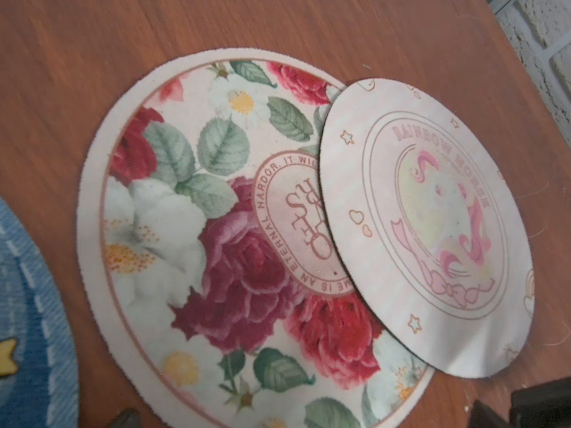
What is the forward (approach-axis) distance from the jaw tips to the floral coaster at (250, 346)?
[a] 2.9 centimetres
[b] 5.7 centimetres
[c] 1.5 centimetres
a
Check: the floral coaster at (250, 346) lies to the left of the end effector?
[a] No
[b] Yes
b
